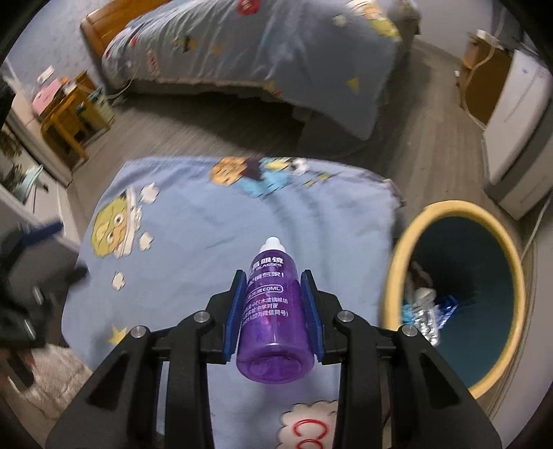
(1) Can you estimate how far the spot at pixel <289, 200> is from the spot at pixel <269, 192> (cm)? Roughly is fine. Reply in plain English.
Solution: Measured point to point, the spot at pixel <269, 192> and the spot at pixel <289, 200> are 3cm apart.
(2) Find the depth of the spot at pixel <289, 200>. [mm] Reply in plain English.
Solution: From the lens, the spot at pixel <289, 200> is about 263mm away.
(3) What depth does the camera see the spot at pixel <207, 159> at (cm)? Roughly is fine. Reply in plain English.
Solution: The depth of the spot at pixel <207, 159> is 32cm.
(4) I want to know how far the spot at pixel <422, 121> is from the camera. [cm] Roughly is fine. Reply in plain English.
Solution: Measured from the camera, the spot at pixel <422, 121> is 64cm away.
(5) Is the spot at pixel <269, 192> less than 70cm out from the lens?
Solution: yes
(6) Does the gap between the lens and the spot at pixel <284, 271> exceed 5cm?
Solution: yes
